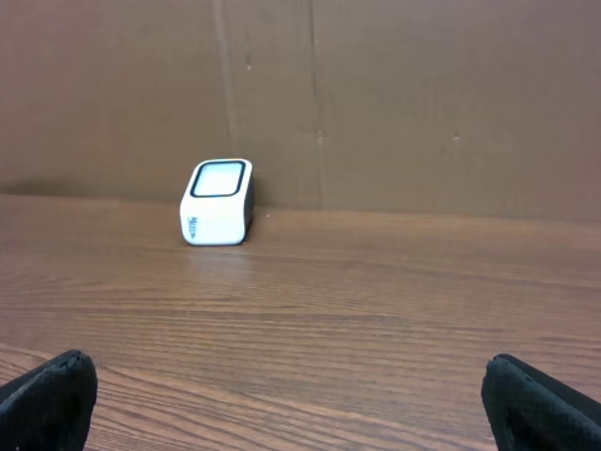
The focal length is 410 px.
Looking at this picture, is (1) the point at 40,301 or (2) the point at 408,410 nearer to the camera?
(2) the point at 408,410

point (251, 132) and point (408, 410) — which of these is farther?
point (251, 132)

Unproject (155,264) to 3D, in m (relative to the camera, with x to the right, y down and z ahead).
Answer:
(-0.191, 0.052, 0.531)

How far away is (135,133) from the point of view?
2.335ft

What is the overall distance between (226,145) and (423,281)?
38.9 cm

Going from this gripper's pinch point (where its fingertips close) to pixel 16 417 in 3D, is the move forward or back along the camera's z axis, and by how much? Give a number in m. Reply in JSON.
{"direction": "back", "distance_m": 0.027}

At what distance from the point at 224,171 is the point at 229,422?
0.379m

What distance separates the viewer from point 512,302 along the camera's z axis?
0.417 meters

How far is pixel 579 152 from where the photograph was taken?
0.533 meters

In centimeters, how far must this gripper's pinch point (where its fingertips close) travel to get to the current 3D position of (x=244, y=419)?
24.5

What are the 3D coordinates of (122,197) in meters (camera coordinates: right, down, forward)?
(-0.349, -0.055, 0.785)

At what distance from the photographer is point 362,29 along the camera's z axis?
0.539 m

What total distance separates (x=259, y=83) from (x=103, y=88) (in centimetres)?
29.3

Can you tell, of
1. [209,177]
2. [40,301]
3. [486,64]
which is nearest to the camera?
[40,301]

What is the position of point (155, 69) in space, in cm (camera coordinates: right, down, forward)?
(-23.4, -25.2, 64.8)

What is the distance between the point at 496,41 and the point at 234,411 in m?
0.511

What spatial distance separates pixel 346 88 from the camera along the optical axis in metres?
0.578

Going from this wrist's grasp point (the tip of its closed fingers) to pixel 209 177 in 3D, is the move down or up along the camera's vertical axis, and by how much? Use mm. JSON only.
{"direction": "up", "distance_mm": 105}

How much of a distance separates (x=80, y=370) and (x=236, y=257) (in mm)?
449

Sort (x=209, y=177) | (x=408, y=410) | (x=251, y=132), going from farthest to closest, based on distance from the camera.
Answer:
(x=251, y=132) → (x=209, y=177) → (x=408, y=410)

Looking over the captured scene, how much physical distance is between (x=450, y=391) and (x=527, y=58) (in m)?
0.417

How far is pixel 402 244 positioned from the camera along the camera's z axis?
541 mm

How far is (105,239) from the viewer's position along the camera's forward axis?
610 mm

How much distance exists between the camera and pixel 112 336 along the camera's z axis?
0.405m

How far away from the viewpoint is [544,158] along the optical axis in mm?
548

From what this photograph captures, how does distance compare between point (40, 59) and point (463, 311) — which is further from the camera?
point (40, 59)

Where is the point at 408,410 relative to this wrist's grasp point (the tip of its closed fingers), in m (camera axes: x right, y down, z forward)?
(0.084, 0.105, 0.213)
